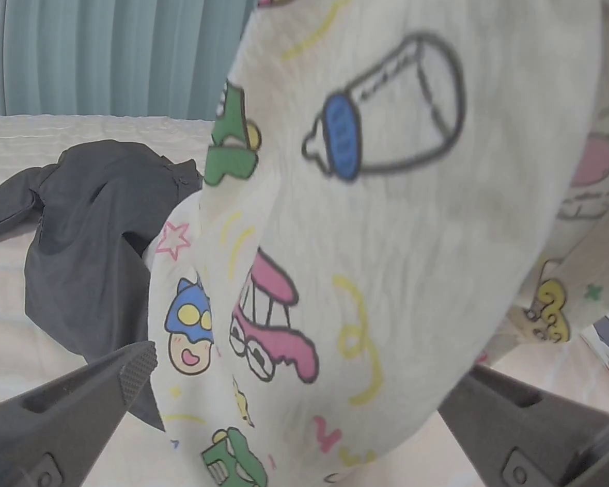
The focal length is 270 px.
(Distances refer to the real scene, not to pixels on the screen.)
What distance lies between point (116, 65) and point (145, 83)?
164 millimetres

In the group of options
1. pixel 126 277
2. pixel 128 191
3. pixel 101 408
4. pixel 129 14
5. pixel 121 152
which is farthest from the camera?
pixel 129 14

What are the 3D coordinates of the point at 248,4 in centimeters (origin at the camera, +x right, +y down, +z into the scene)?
(-24.9, -114.4, 96.0)

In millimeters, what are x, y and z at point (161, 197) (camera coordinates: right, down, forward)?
(-151, -47, 257)

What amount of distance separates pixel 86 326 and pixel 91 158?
268 millimetres

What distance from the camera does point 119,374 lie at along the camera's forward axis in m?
0.067

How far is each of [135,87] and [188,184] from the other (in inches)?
44.46

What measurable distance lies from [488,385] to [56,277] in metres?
0.273

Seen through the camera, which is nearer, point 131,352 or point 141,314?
point 131,352

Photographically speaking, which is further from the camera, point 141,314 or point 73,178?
point 73,178

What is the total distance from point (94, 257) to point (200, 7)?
1.318 m

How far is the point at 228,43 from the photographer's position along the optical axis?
1045mm

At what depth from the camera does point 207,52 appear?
1032mm

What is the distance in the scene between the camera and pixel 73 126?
59.8 cm

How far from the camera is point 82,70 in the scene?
81.3 centimetres

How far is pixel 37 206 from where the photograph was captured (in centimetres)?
25.3

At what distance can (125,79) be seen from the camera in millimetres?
936

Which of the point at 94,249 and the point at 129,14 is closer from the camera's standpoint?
the point at 94,249

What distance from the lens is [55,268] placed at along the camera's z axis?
0.169 m

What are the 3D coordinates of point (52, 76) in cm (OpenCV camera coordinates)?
(-115.2, -74.2, 75.3)

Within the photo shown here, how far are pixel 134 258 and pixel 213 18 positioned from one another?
4.378 ft

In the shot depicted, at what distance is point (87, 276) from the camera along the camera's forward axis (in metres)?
0.175

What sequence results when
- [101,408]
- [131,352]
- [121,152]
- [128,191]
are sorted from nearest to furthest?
[101,408] → [131,352] → [128,191] → [121,152]
